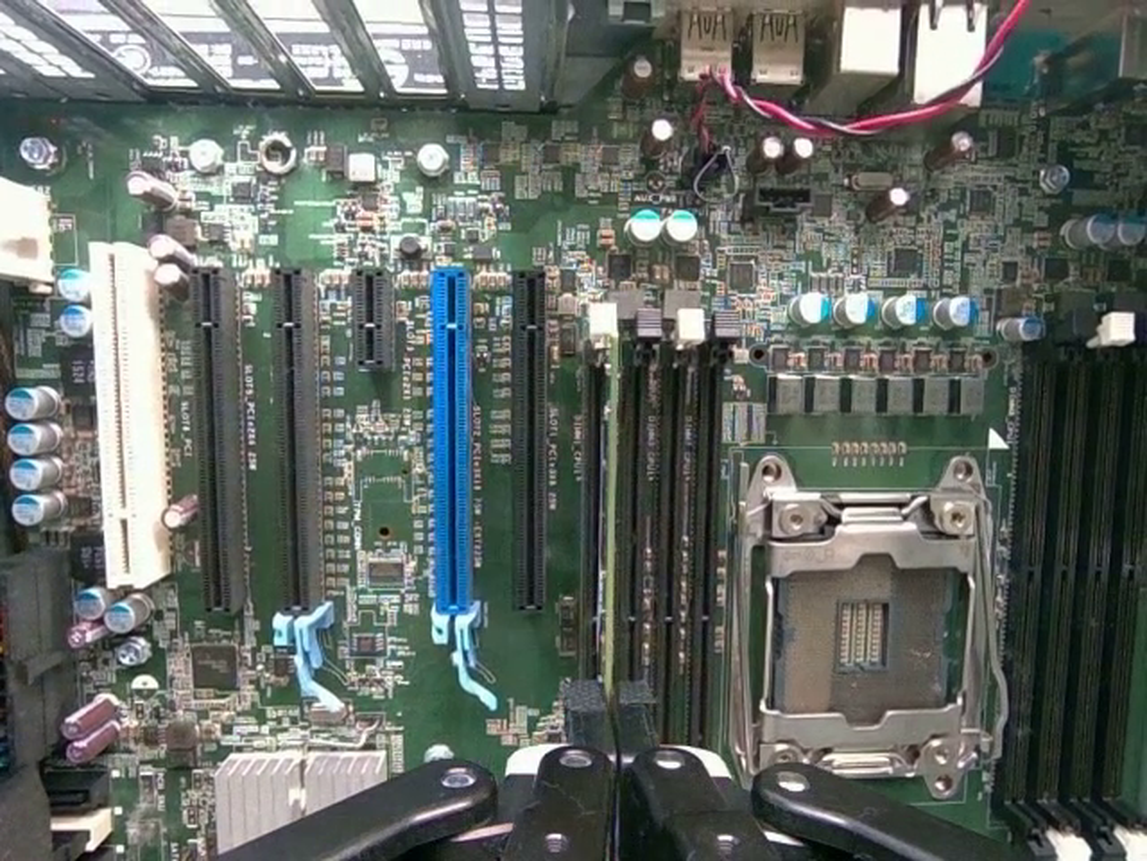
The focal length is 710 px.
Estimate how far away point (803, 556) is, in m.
0.194
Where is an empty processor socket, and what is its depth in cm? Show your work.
Position in the image: (866, 628)
Endpoints: (731, 624), (992, 627)
Span in the image = √((992 - 731)² + (627 - 624)²) = 261 px
Actual span ≈ 7.8 cm
Depth = focal length · actual span / span in the image = 710 · 7.8 / 261 = 21.2 cm
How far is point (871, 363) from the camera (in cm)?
19.8
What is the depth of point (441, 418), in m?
0.184
